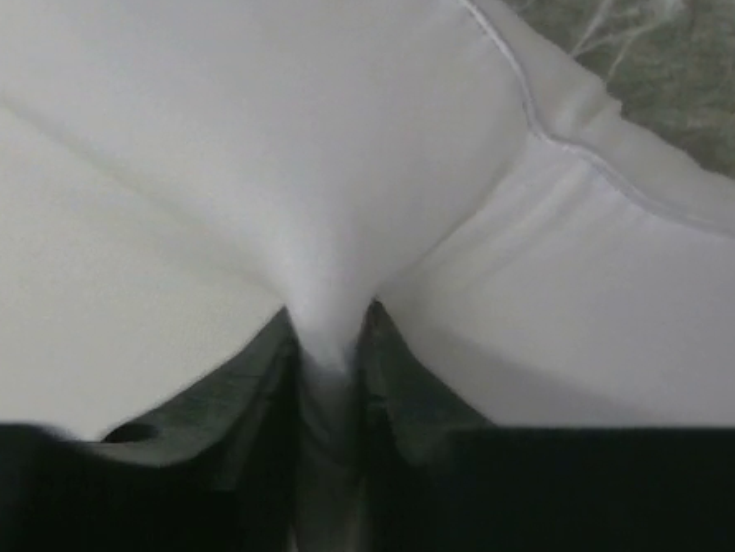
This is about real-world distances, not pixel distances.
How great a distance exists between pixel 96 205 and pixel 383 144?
0.318 feet

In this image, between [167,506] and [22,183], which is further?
[22,183]

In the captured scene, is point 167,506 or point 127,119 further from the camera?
point 127,119

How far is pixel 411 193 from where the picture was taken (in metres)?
0.19

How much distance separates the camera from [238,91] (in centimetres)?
20.1

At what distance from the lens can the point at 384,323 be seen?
125 millimetres

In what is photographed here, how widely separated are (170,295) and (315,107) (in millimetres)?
74

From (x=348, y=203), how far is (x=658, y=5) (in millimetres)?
221

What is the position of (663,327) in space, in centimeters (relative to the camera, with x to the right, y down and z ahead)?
(8.5, 1.5, 18.9)

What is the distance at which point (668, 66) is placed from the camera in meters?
0.31

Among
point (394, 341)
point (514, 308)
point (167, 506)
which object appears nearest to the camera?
point (167, 506)

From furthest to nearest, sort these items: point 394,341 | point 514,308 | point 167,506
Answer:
point 514,308
point 394,341
point 167,506

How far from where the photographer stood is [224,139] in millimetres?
198

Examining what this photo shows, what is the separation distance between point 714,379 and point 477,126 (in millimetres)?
100

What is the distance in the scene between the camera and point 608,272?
0.19m

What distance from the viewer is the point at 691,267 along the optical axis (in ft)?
0.63

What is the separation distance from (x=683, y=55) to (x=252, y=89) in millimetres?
224

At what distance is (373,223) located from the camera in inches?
7.45

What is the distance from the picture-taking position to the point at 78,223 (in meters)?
0.21

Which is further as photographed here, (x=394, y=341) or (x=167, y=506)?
(x=394, y=341)

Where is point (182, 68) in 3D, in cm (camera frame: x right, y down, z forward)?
(-6.0, -6.8, 20.6)

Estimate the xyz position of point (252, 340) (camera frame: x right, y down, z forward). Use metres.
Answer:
(-0.020, 0.011, 0.116)

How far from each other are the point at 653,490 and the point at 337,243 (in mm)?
155
